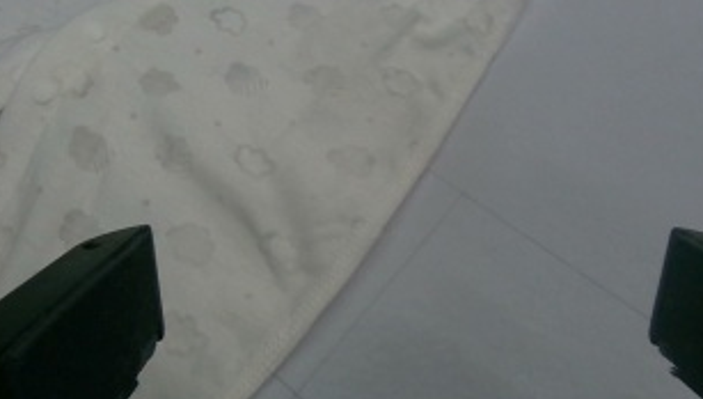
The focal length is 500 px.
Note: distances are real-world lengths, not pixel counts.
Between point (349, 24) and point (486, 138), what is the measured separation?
0.258 ft

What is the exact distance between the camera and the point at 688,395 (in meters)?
0.15

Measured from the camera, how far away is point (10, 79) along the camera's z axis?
0.677 feet

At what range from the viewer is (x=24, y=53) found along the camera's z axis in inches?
8.35

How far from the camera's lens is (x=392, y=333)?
0.541ft

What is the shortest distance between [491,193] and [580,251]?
3.7cm

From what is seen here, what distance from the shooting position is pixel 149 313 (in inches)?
3.44

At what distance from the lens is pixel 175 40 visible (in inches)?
8.52

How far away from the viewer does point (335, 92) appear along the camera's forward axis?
0.668 feet

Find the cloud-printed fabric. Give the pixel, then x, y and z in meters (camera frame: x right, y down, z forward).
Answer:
[241,115], at (-0.044, -0.033, 0.200)

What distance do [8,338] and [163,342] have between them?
11.3 centimetres

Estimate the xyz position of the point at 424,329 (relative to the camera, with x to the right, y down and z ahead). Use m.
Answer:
(0.025, 0.043, 0.165)

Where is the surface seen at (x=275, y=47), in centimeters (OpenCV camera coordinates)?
(-3.2, -6.5, 21.5)

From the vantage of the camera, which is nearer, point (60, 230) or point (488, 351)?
point (488, 351)

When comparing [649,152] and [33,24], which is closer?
[649,152]

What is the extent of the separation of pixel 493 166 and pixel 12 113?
18.8 cm

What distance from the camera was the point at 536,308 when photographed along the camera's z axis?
165mm
